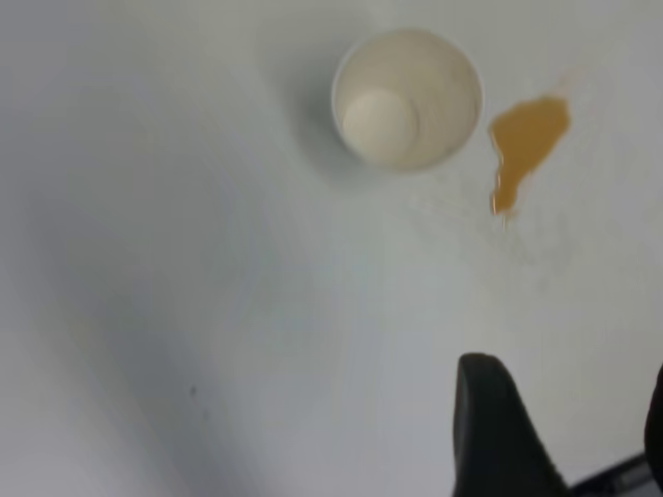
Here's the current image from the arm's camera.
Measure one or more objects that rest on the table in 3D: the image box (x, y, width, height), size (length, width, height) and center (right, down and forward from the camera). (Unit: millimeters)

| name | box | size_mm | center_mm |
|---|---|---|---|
| white cup | [332, 29, 151, 142] | [115, 99, 19] | [59, -112, 489] |

